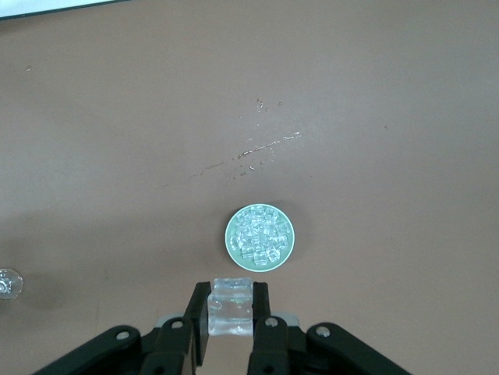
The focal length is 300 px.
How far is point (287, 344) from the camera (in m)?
0.106
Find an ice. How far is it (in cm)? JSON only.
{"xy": [231, 297], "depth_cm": 15.7}
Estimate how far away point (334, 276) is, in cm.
64.6
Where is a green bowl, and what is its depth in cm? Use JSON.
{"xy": [248, 263], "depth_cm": 60.4}
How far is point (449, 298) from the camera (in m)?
0.651
